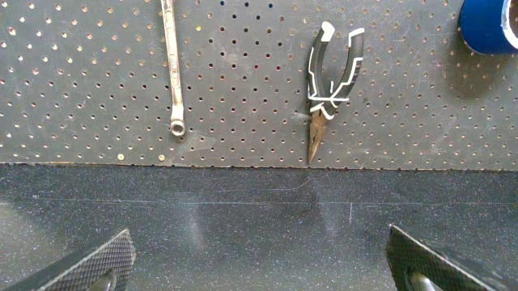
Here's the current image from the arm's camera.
Q: Estimate the left/right move needed to align the gripper with the tape roll at (488,19).
1: left by 22.6 centimetres
2: right by 22.6 centimetres
A: 2
Q: how far is the hand from the pegboard at (426,117) at the finger tips
1: 33.9 centimetres
2: 65.3 centimetres
A: 1
Q: Which way, and how far, should the hand shift sideways to be centered on the pliers at (324,100)?
1: right by 6.3 centimetres
2: left by 6.3 centimetres
A: 1
Q: How far up or down in the gripper frame must the TCP shift to be aligned with the tape roll at (488,19)?
1: down by 7.1 centimetres
2: up by 7.1 centimetres
A: 2
Q: The tape roll at (488,19): how far in front of the fingers, along the direction the hand points?
1: 41.8 centimetres
2: 24.3 centimetres
3: 72.0 centimetres
A: 2
